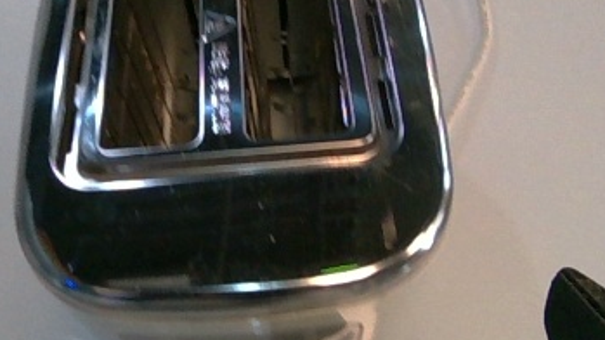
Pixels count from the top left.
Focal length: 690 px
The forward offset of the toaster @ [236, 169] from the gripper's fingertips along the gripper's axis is 12 centimeters.
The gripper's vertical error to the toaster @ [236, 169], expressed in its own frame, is 5 centimeters down.
